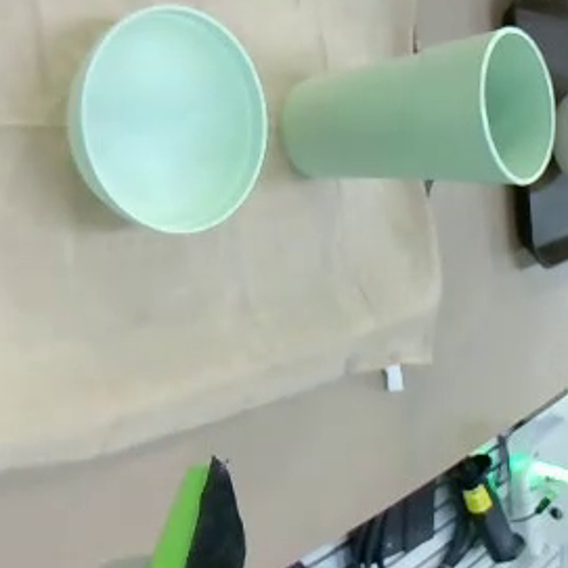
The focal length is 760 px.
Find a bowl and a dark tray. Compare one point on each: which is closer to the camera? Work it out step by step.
Bowl: at (166, 110), depth: about 40.5 cm
Dark tray: at (566, 216), depth: about 84.2 cm
Comparison: 40.5 < 84.2
Answer: bowl
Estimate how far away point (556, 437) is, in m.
1.06
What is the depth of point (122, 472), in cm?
39.2
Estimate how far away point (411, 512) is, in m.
0.82
